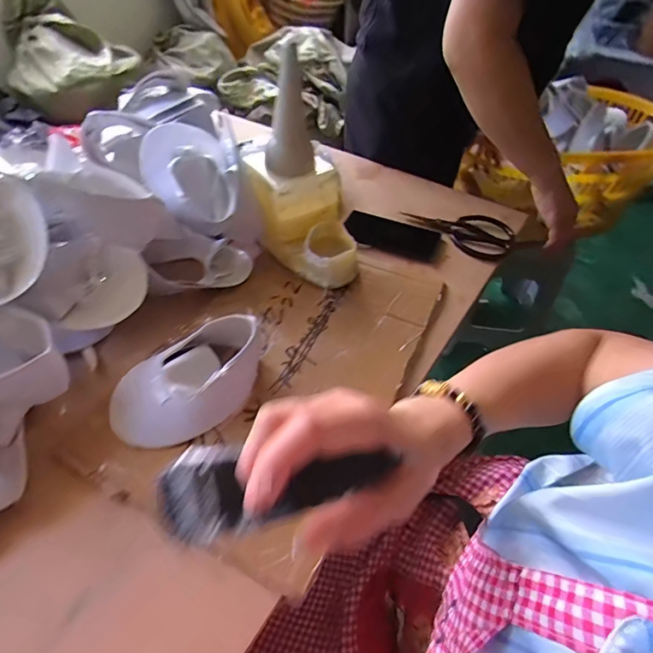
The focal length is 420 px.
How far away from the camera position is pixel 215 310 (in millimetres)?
550

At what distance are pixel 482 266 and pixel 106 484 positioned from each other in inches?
21.73

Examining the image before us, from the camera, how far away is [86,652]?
0.309 m

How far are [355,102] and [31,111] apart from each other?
1956mm

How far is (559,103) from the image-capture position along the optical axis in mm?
1095

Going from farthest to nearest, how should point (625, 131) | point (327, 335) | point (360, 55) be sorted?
point (625, 131) → point (360, 55) → point (327, 335)

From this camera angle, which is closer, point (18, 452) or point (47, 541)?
point (47, 541)

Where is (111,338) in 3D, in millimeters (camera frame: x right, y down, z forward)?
(-265, 14, 514)

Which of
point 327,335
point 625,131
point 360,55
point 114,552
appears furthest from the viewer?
point 625,131

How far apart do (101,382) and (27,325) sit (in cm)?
9.4

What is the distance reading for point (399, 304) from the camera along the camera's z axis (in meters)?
0.567

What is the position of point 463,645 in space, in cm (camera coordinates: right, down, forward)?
(7.7, 18.0, 23.6)

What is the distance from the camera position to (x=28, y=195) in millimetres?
406

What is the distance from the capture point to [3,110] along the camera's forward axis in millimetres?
1893

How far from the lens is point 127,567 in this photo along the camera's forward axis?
34.1cm

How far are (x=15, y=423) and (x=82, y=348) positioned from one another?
11.1cm

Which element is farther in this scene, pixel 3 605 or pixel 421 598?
pixel 421 598

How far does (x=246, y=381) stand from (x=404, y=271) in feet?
0.937

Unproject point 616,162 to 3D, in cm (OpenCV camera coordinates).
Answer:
(62.5, -35.2, 90.2)

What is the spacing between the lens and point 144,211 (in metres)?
0.446

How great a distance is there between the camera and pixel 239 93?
2.347 metres

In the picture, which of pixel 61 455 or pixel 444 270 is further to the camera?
pixel 444 270

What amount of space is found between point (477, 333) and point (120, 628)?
126.3cm
